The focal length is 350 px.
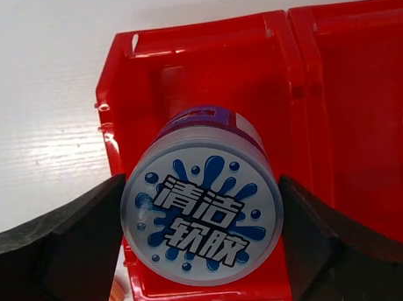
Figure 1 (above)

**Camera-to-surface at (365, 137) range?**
26.4 cm

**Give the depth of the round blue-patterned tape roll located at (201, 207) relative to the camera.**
13.0 cm

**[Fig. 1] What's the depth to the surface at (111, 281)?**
12.5 cm

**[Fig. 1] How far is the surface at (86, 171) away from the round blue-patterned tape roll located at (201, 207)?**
19.1 cm

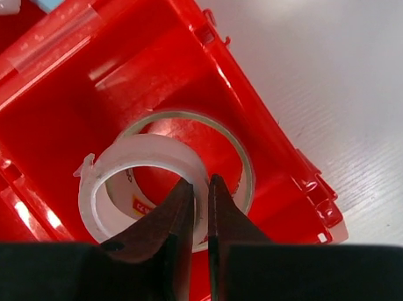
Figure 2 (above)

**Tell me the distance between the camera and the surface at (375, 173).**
23.0 cm

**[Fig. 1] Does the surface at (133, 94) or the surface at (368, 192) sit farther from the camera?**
the surface at (368, 192)

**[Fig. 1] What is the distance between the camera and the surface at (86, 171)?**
29.5 cm

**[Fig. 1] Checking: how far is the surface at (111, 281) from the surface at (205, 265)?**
3.6 cm

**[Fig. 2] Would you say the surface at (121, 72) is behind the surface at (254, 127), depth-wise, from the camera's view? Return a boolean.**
true

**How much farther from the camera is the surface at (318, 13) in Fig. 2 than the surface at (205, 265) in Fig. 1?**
7.1 cm

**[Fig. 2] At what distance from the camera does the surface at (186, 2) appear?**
14.2 cm

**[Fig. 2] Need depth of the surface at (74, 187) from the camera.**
18.7 cm

